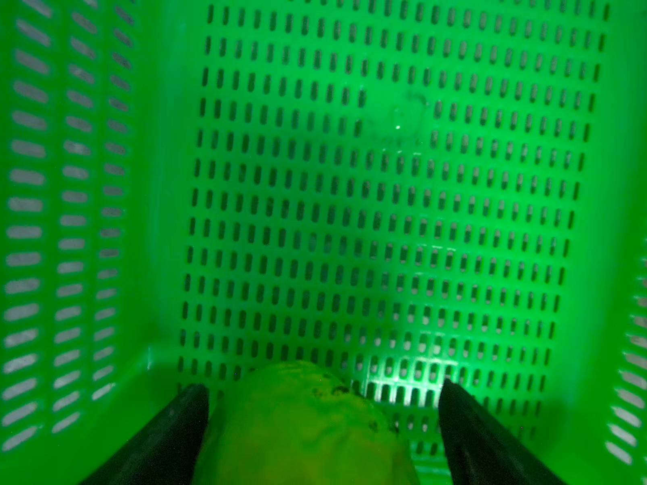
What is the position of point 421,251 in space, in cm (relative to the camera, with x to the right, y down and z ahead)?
(4.4, 0.4, 12.1)

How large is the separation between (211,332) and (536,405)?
0.502 ft

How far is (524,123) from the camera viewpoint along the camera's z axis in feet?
0.383

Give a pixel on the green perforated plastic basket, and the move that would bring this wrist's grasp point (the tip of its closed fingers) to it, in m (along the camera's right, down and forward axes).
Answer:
[37,210], offset (-0.089, -0.060, -0.011)

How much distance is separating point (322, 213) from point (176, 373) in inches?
3.70

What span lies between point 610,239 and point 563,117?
0.054 m

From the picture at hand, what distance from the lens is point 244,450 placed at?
0.214 feet

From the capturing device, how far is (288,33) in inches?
4.54

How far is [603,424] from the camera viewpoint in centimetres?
10.9

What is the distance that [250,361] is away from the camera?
0.122 meters

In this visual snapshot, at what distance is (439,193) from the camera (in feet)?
0.389

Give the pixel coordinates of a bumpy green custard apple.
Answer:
[302, 429]

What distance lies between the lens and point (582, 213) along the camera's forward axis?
11.8 cm

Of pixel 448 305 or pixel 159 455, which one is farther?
pixel 448 305

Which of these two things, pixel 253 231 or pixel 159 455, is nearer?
pixel 159 455

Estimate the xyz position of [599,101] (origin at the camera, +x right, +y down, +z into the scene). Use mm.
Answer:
(120, -57, 115)

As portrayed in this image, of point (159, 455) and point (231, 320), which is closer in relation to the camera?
point (159, 455)

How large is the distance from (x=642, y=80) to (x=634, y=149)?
0.089ft

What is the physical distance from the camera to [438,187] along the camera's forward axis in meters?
0.118
